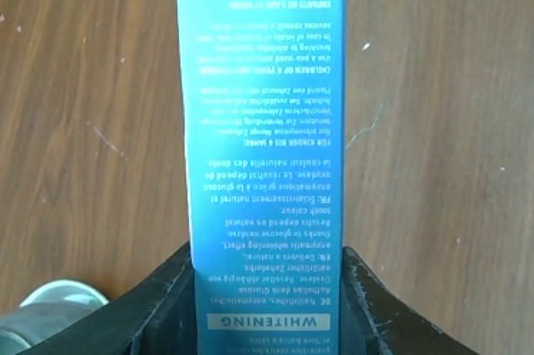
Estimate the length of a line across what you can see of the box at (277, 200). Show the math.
Actual span ≈ 3.2 cm
Opposite edges: (189, 200), (341, 200)
Span in pixels = 341 − 189 = 152 px
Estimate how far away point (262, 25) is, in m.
0.11
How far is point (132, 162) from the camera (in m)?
0.39
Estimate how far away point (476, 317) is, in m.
0.32
